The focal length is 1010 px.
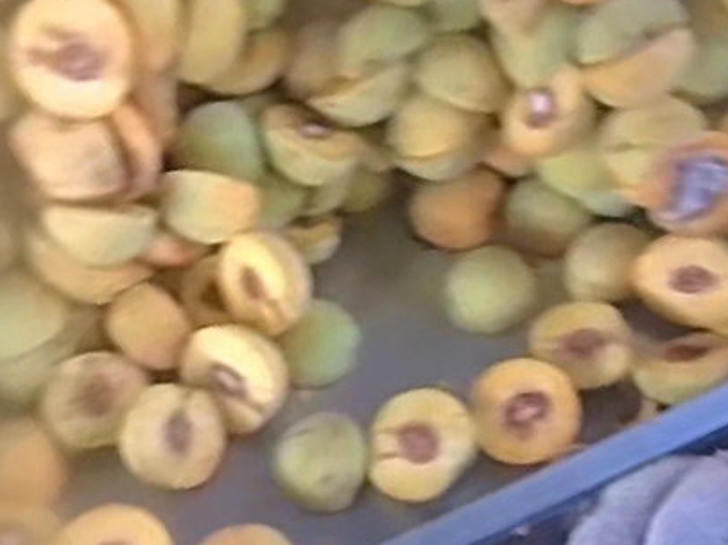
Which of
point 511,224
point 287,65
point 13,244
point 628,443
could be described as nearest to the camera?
point 628,443

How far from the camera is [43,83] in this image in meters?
0.59

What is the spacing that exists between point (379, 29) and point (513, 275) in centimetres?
18.6

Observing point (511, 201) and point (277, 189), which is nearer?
point (277, 189)

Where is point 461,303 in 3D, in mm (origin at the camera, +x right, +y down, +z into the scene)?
(69, 22, 707)

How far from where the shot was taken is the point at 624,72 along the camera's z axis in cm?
62.8

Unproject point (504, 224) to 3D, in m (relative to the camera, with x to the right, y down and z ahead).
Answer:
(0.105, -0.035, 0.750)

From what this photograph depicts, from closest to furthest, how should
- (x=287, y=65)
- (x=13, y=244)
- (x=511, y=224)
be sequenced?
(x=13, y=244) < (x=287, y=65) < (x=511, y=224)

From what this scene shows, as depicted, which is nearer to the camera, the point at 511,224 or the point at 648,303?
the point at 648,303

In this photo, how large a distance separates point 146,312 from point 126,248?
4.3 centimetres

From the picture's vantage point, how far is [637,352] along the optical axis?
62.9 cm

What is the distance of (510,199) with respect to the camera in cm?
74.2

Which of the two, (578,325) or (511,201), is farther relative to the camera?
(511,201)

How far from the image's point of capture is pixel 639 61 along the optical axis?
626mm

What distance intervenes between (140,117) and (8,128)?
0.249 feet

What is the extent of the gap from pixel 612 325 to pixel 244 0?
31.1cm

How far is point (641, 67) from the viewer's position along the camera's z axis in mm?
627

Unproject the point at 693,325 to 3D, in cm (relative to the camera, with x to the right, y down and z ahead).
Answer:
(21.2, 3.4, 64.4)

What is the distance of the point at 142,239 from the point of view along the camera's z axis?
2.079ft

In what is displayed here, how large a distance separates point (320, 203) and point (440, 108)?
0.335 feet

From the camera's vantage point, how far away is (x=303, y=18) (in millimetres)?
726

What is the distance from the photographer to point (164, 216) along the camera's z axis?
63.4cm

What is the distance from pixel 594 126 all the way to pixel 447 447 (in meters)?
0.23
